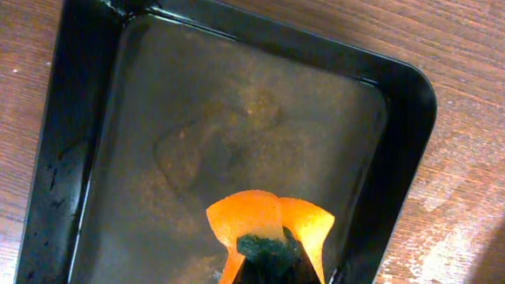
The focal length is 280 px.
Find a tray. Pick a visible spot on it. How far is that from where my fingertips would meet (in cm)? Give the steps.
Where the fingertips would meet: at (276, 257), depth ~ 9.5 cm
Tray: at (212, 104), depth ~ 17.7 cm
Ahead = object depth - fingertip depth = 17.7 - 9.5 = 8.2 cm
Right of the fingertips ~ -4.1 cm
Down from the fingertips ~ -6.7 cm
Total distance = sqrt(ahead**2 + right**2 + down**2) = sqrt(8.2**2 + (-4.1)**2 + (-6.7)**2) = 11.4 cm
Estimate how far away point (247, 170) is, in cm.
18.5
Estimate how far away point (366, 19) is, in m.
0.176
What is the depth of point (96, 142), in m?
0.176
